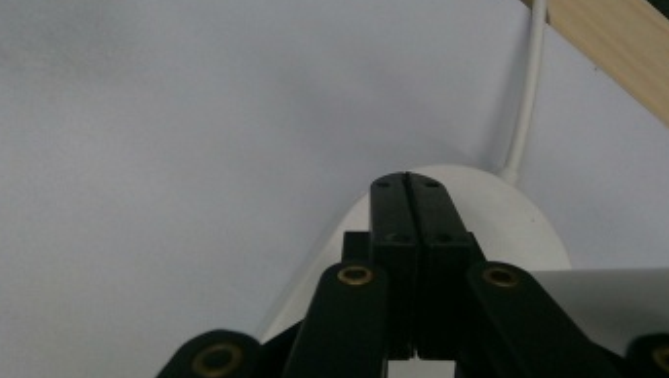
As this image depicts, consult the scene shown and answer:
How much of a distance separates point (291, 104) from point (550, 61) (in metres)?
0.138

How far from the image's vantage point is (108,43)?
0.556 feet

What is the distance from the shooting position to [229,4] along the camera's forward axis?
18.2 cm

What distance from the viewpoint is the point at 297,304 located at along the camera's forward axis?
0.417 ft

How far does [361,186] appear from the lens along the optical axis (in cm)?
17.7

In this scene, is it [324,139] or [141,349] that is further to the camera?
[324,139]

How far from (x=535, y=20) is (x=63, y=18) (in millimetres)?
214

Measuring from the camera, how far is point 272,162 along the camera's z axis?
17.2cm

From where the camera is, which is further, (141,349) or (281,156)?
(281,156)

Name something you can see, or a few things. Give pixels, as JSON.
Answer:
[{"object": "white cable", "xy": [531, 67]}]

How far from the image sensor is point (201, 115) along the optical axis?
0.560ft

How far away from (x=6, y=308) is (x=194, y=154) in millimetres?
78

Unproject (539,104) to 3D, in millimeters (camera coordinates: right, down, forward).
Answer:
(103, -42, 204)

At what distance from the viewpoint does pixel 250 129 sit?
0.173 meters

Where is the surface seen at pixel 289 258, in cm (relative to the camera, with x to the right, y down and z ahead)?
(-1.7, 2.7, 16.6)

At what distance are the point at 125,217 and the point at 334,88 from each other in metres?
0.096

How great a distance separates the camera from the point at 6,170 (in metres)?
0.154

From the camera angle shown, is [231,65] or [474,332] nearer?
[474,332]
